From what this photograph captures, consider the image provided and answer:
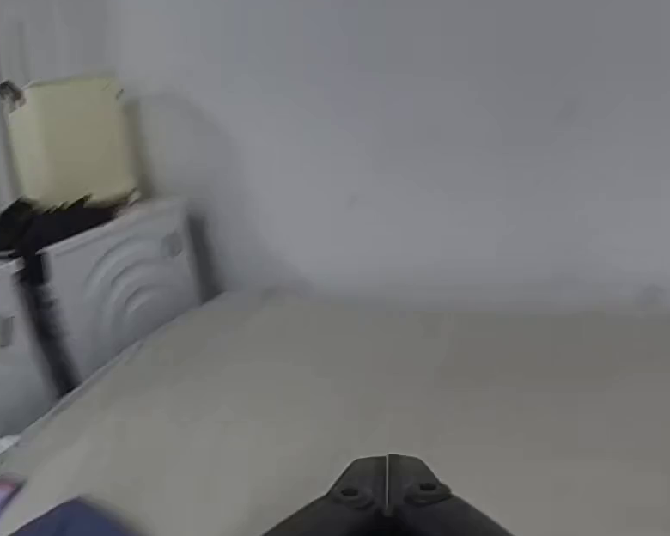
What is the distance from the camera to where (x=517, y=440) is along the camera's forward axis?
0.70 meters

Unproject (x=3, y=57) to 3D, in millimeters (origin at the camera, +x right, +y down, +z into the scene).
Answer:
(-1542, -938, 1783)

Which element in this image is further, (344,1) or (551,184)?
(344,1)

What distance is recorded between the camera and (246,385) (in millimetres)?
1030

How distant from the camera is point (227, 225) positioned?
1.77 meters

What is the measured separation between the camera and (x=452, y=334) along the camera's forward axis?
1.08m

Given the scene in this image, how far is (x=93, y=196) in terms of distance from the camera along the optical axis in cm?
159.6

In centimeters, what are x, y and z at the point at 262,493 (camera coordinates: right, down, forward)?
(-11.8, 35.0, 70.8)

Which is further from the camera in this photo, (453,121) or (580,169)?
(453,121)

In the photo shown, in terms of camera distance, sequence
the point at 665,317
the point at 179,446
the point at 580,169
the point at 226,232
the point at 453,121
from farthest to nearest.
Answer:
1. the point at 226,232
2. the point at 453,121
3. the point at 580,169
4. the point at 665,317
5. the point at 179,446

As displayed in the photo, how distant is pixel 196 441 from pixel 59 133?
1.18 metres

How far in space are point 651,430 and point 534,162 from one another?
762mm

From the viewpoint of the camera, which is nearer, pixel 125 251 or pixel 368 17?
pixel 368 17

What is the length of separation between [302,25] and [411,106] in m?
0.43

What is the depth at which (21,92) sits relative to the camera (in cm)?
138.2

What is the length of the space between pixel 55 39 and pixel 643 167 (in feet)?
8.31

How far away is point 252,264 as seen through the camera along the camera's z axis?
176.4 cm

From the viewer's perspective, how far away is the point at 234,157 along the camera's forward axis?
5.429ft

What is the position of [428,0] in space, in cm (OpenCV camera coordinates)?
(23.5, -71.4, 115.6)

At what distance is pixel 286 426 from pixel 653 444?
625mm

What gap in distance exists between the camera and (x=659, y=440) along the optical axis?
0.60 metres

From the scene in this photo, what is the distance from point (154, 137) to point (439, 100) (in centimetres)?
116.7

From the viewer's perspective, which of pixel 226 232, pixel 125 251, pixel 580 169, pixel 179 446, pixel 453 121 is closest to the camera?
pixel 179 446
